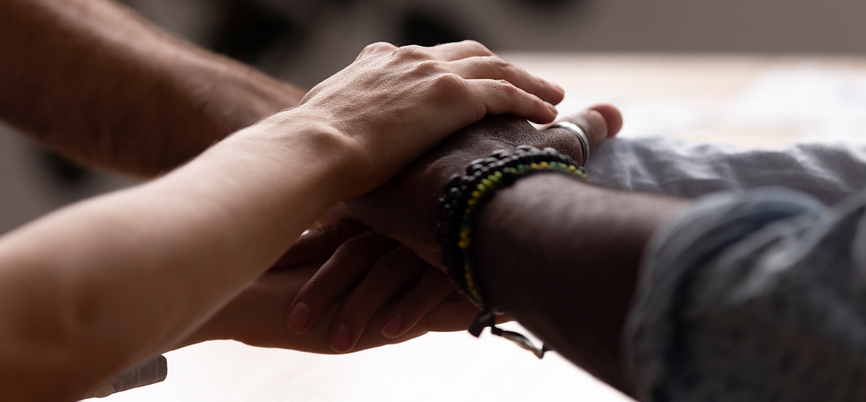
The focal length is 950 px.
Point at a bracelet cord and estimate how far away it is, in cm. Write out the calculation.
Location: (469, 211)
Opposite edges: (470, 333), (506, 151)
Size in the image = sqrt((506 - 470)**2 + (333 - 151)**2) = 186 px
Actual size ~ 7.5 cm
Distance from the camera = focal length * actual size / size in the image = 950 * 7.5 / 186 = 38.3 cm
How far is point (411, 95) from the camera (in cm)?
45.1
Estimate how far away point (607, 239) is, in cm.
31.3
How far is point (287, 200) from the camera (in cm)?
37.7
